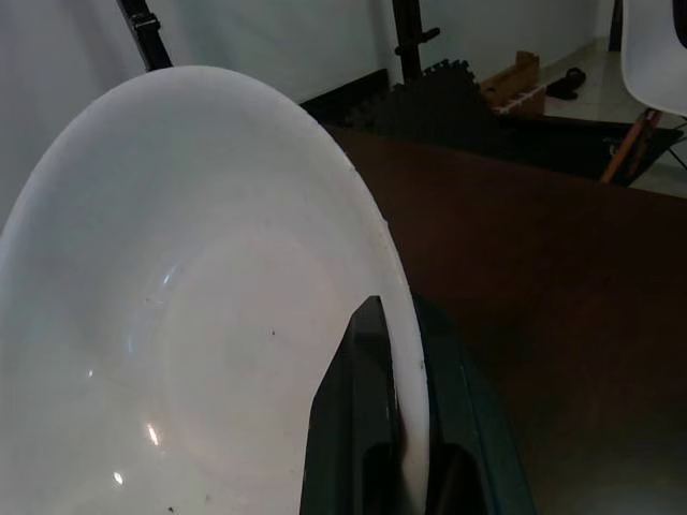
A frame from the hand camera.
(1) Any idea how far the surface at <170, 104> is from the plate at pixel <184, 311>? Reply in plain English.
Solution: Straight line: 7.0 centimetres.
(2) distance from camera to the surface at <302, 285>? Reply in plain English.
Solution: About 12.4 centimetres.
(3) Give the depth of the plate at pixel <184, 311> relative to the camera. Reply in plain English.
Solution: Close to 15.0 centimetres.
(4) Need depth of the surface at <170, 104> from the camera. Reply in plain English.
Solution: Close to 11.1 centimetres.
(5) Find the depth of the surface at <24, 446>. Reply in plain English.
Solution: Maybe 13.7 centimetres.
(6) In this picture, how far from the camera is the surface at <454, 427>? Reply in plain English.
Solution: Close to 6.6 centimetres.
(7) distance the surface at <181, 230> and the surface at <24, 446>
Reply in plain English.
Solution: Just about 8.3 centimetres.
